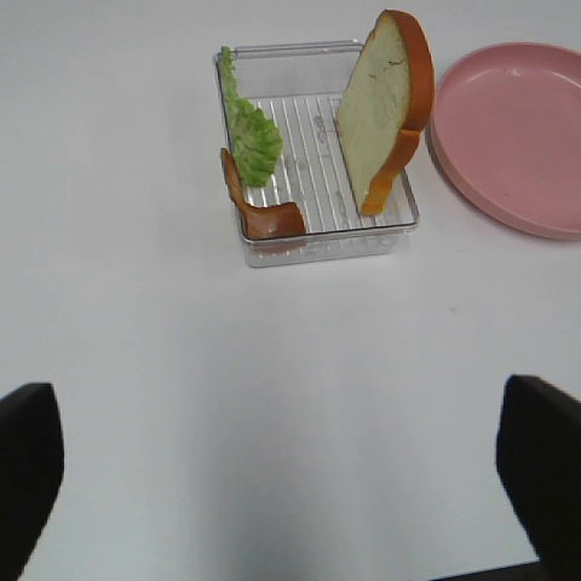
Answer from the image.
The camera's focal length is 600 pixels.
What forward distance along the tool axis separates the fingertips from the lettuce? Around 0.411 m.
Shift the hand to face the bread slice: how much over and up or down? 0.081 m to the right, then 0.022 m up.
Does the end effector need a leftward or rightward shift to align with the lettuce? Left.
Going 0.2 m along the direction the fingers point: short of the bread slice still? Yes.
